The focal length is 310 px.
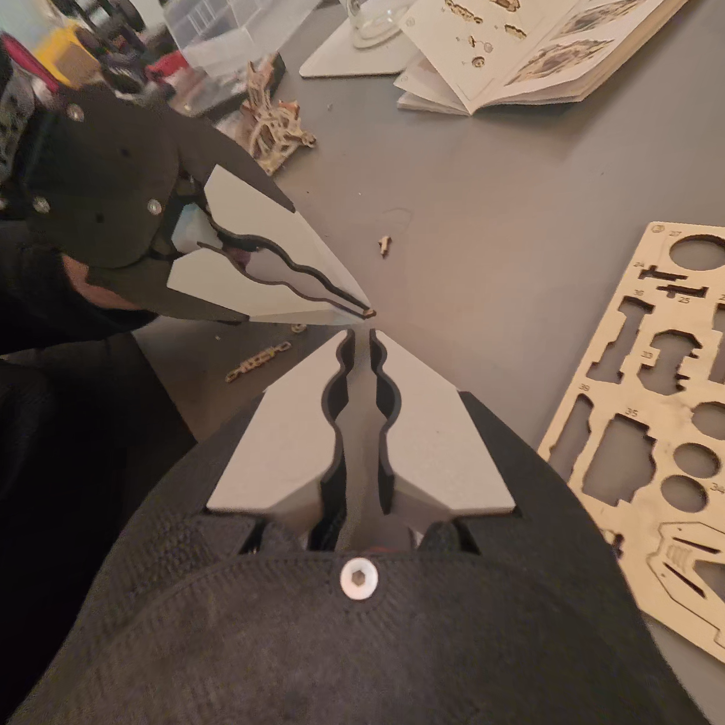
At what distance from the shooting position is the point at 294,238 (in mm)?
162

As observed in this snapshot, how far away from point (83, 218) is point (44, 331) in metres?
0.157

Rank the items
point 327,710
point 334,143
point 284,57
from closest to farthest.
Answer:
point 327,710
point 334,143
point 284,57

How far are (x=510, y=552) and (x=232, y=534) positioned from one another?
0.168 ft

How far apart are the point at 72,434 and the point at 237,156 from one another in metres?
0.253

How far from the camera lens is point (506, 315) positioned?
172mm

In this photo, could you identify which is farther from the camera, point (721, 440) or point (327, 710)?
point (721, 440)

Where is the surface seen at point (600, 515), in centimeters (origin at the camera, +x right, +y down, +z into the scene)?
(9.0, 5.8, 11.8)

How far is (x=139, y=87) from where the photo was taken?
0.784 m

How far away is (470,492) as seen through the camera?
0.067 m

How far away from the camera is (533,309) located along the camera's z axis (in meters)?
0.167

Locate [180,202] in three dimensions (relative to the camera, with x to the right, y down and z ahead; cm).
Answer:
(-8.8, -7.8, 15.4)

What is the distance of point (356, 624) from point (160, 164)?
18.2 cm

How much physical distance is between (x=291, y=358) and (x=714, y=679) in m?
0.223

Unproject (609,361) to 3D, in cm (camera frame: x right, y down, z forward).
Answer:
(11.2, 0.0, 14.2)

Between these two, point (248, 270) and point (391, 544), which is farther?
point (248, 270)

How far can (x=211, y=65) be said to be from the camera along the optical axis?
0.588 m

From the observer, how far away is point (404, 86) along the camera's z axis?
11.22 inches

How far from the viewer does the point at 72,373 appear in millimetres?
312

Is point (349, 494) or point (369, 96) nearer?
point (349, 494)

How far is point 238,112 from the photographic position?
45.8cm

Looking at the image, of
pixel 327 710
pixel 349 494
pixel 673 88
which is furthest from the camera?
pixel 673 88

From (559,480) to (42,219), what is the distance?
8.29 inches
